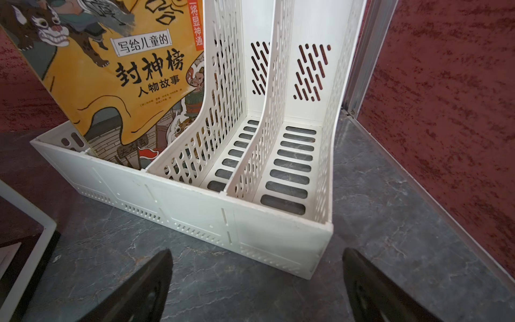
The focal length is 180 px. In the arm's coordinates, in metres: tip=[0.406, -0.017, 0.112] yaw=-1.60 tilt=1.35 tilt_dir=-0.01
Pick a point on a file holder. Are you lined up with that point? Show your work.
File holder: pixel (194, 200)
Going straight down, the gripper lands at: (261, 314)
Error right in the picture ≈ -0.055 m
Error up in the picture ≈ 0.057 m
Picture right, in the arm's axes = (cos(yaw), sin(yaw)) = (cos(-1.60), sin(-1.60)) = (-0.029, -1.000)
Picture up, in the arm's axes = (-sin(yaw), cos(yaw)) = (1.000, -0.029)
Move = error right * picture right + error up * picture up = -0.055 * (-0.029, -1.000) + 0.057 * (1.000, -0.029) = (0.059, 0.053) m
Goal = tip + move = (0.406, -0.017) + (0.059, 0.053) = (0.465, 0.036) m
Distance to move = sqrt(0.059^2 + 0.053^2) = 0.079 m
Lined up (within 0.02 m)? 0.079 >= 0.02, so no
